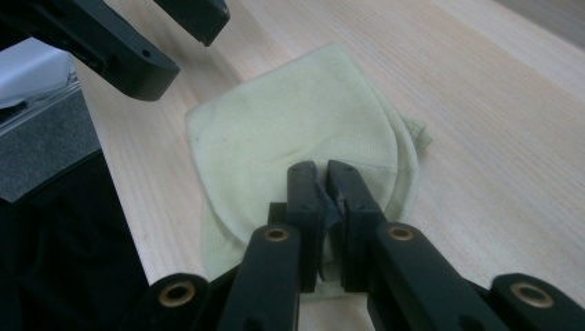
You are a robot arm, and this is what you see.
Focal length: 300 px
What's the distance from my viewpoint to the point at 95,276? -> 8.3 in
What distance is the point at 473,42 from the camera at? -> 5.8 in
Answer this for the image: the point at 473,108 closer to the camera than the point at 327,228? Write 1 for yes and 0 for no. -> 0
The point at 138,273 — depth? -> 8.4 in
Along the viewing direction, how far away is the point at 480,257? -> 4.2 in
